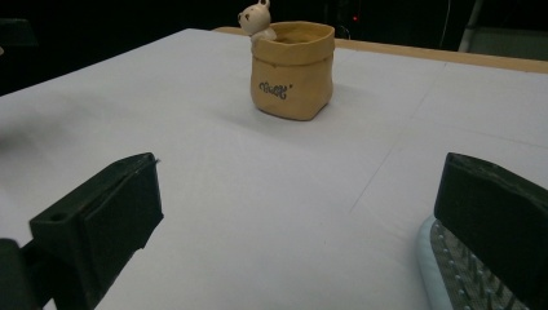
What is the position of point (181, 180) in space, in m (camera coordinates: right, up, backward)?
(-0.075, -0.021, -0.230)

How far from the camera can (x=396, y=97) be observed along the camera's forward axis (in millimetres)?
303

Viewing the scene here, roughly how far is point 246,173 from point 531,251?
0.184 m

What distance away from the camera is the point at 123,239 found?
0.230 feet

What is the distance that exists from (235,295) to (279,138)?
0.145 m

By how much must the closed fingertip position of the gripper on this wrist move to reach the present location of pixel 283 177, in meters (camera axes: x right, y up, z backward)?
(-0.001, -0.011, -0.109)

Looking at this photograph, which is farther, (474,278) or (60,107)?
(60,107)

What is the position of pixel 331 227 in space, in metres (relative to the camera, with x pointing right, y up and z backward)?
(0.037, -0.047, -0.181)

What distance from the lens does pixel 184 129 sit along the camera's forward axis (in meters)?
0.290

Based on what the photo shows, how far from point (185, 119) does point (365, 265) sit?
0.758ft

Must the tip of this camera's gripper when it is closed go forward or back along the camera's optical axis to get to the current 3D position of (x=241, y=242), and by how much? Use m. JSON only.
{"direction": "forward", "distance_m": 0.067}

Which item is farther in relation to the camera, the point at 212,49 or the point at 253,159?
the point at 212,49

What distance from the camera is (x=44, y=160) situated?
267 mm

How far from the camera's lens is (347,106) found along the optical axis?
29.8 centimetres

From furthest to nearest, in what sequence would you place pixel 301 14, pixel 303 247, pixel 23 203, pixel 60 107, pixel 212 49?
pixel 301 14
pixel 212 49
pixel 60 107
pixel 23 203
pixel 303 247

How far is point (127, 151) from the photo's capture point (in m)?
0.268

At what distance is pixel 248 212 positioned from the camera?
0.198 meters

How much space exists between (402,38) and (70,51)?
1.553 meters

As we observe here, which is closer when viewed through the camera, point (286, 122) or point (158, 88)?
point (286, 122)

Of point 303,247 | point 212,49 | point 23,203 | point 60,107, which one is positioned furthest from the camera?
point 212,49

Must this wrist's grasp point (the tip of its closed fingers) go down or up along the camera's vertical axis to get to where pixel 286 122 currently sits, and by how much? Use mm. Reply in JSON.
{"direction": "up", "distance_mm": 40}

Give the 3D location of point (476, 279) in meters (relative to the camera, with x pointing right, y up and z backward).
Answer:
(0.086, -0.053, -0.118)

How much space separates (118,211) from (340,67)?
0.358 metres

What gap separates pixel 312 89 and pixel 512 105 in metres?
0.198

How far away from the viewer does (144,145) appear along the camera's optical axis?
274 mm

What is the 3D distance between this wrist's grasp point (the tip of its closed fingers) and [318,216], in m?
0.087

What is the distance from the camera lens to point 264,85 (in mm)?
275
